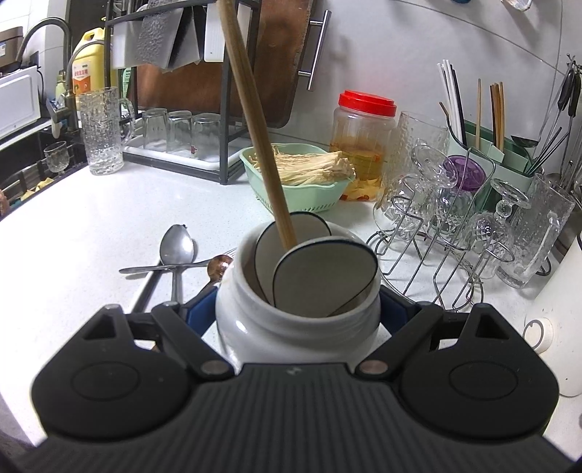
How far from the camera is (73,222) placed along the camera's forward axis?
29.0cm

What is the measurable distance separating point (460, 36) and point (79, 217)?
675mm

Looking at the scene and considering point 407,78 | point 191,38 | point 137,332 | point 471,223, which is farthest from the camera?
point 407,78

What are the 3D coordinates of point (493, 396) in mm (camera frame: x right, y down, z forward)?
(43, 37, 37)

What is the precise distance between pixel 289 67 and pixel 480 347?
0.450 meters

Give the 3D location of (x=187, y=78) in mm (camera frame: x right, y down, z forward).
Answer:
(-210, -283, 440)

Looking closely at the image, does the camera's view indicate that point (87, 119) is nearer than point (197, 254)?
No

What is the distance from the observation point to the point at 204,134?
0.437m

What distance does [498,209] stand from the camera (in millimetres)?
244

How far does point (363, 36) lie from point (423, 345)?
0.481m

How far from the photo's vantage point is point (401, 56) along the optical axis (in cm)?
37.2

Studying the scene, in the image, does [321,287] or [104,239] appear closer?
[321,287]

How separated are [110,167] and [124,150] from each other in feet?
0.198

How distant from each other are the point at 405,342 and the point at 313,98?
0.484 m

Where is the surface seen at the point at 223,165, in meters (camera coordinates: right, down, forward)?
(-0.111, -0.090, 0.401)

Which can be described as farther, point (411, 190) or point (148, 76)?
point (148, 76)

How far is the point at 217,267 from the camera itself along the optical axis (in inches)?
10.24

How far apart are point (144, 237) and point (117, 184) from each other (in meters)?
0.172

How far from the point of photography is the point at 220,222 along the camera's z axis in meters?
0.341

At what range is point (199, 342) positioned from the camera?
0.212 feet

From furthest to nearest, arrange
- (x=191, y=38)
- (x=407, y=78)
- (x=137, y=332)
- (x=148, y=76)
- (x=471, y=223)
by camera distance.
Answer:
(x=148, y=76), (x=407, y=78), (x=191, y=38), (x=471, y=223), (x=137, y=332)

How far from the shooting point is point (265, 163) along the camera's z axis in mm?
100

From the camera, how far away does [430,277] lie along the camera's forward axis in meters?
0.298
